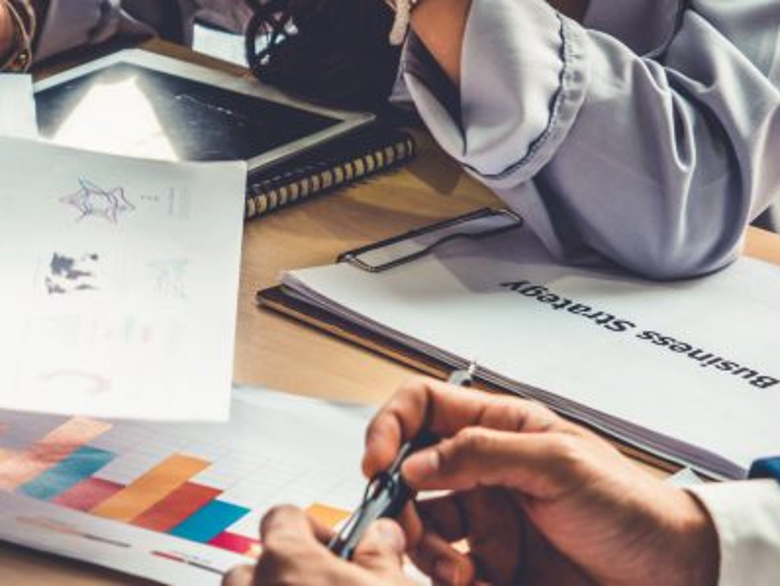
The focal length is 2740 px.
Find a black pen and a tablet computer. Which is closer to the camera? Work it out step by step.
Black pen: at (389, 485), depth ≈ 102.2 cm
Tablet computer: at (183, 112), depth ≈ 144.1 cm
Compare the depths: 102.2 < 144.1
Answer: black pen
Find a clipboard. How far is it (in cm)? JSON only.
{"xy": [438, 369], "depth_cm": 118.6}
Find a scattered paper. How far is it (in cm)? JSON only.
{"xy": [6, 277], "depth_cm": 115.5}
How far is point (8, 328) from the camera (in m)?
1.11
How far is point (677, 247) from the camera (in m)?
1.27
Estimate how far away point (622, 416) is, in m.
1.14
